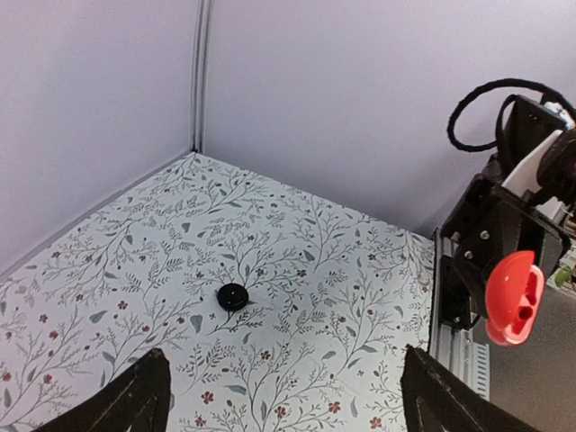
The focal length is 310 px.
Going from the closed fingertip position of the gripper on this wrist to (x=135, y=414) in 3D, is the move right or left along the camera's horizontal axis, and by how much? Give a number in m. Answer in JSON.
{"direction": "left", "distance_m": 0.043}

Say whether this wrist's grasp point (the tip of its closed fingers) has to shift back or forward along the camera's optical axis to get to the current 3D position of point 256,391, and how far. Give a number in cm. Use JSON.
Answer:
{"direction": "forward", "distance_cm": 26.5}

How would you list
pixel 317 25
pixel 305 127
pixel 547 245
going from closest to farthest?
pixel 547 245, pixel 317 25, pixel 305 127

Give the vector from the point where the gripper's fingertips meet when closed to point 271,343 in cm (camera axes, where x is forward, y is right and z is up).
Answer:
(33.1, -2.1, -14.1)

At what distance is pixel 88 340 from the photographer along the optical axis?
14.18 inches

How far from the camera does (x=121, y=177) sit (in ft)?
2.180

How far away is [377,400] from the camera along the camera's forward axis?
36.5 cm

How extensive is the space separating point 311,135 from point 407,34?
0.340 metres

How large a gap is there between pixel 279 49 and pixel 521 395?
89.1 cm

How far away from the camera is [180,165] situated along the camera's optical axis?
788mm

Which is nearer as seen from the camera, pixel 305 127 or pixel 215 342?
pixel 215 342

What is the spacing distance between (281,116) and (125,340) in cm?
61.8

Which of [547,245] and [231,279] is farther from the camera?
[231,279]

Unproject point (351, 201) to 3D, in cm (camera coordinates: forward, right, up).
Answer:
(79.6, 17.4, 2.9)

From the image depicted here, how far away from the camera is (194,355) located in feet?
1.267

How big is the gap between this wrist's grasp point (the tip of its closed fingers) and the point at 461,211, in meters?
0.183

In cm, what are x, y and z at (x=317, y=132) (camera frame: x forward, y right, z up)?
(74.2, 7.9, 19.6)

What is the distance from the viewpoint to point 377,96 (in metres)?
0.637

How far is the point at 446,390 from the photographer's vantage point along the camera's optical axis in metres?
0.064

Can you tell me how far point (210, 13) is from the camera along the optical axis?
2.243 ft

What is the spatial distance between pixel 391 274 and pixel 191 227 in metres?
0.414

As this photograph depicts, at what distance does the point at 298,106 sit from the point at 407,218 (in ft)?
1.298

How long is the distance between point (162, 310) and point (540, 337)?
0.755 m

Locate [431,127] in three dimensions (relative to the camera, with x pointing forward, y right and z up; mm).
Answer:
(616, 326, 189)

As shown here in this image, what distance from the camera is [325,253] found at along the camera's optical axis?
603 mm

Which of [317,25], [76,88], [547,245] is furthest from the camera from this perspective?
[317,25]
